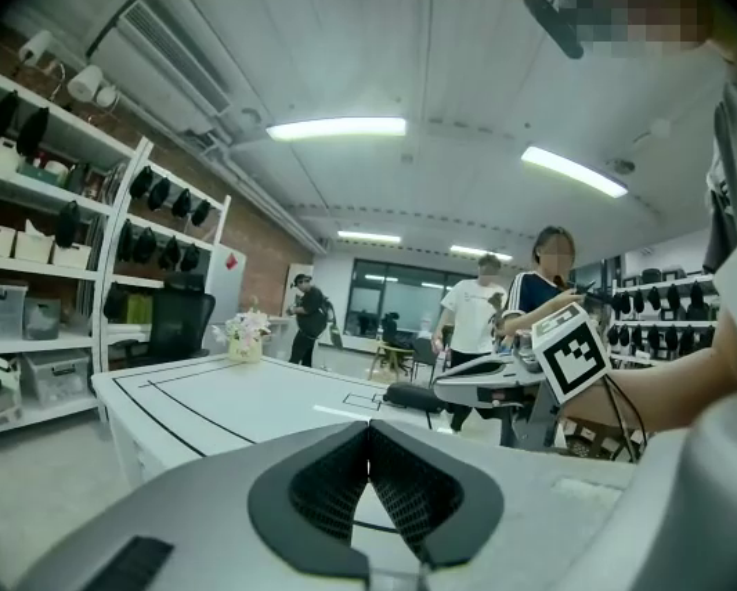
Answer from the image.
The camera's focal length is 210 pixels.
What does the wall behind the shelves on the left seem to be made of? Reddish-brown brick
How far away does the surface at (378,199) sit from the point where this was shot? 3.35 m
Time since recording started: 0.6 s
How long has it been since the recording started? It has been 0.6 s since the recording started.
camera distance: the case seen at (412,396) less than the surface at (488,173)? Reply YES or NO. YES
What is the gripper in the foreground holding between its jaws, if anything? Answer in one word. Nothing
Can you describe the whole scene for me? This is an indoor workspace with white shelves along the sides, long ceiling lights and a white table marked with black lines. A vase of flowers stands on the table, and several people are standing around the room. A gripper's dark jaws are in the foreground, and another device with a black-and-white marker cube is on the right.
